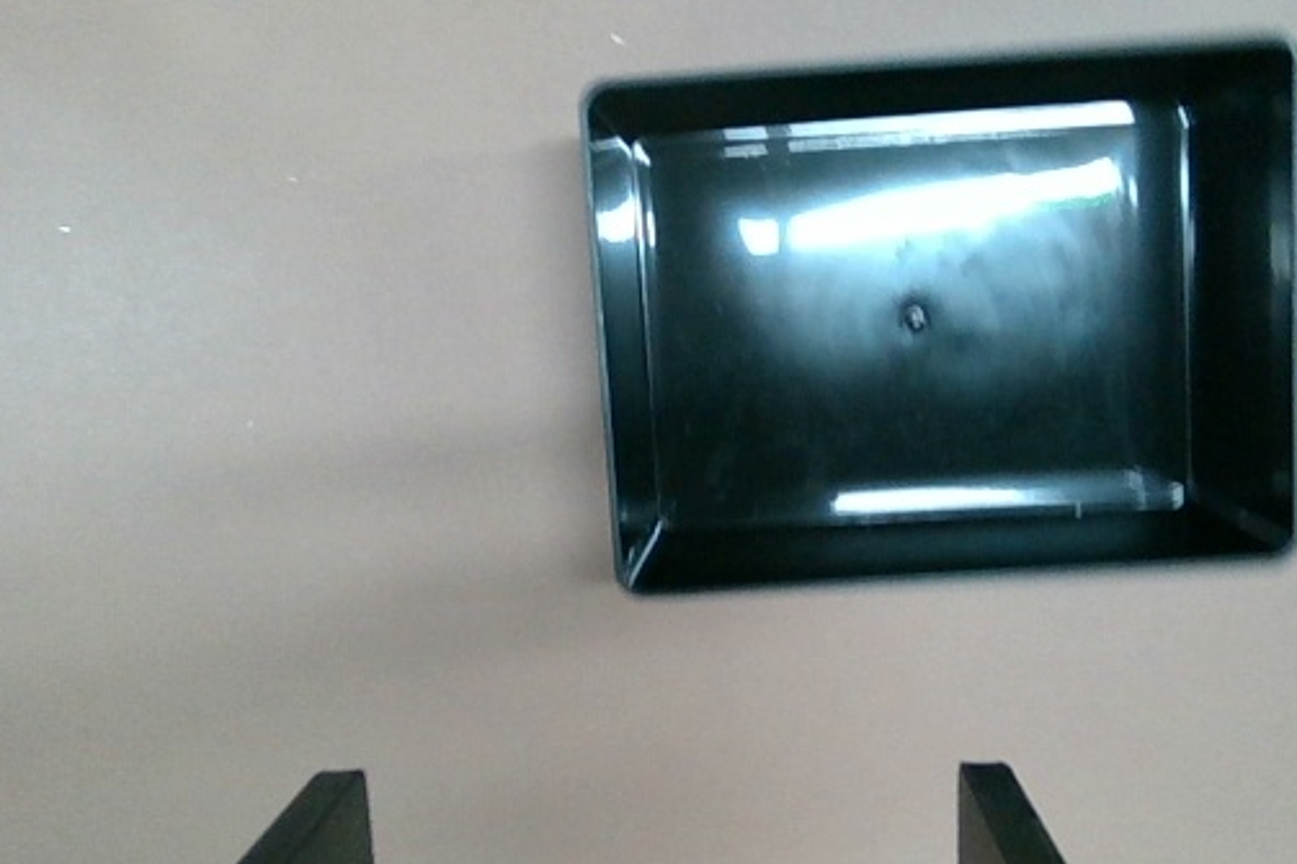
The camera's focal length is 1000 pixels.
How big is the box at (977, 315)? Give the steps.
Real size ≈ 33.4 cm
Edge pixels: (605, 340), (1295, 295)
Apparent size = sqrt((1295 - 605)^2 + (340 - 295)^2) = 691 px
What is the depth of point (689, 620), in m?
0.583
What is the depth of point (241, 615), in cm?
59.2
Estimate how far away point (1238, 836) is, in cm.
58.3
